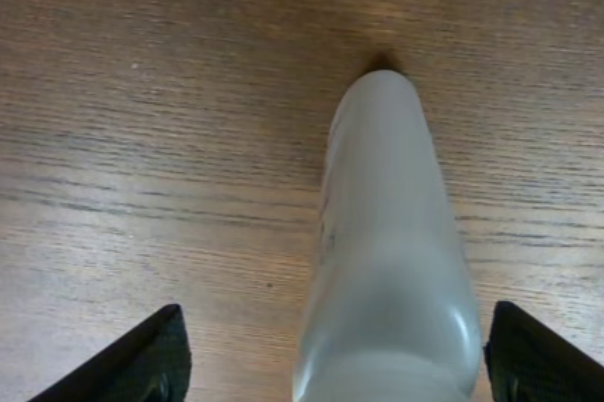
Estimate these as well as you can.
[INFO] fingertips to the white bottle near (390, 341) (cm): 3
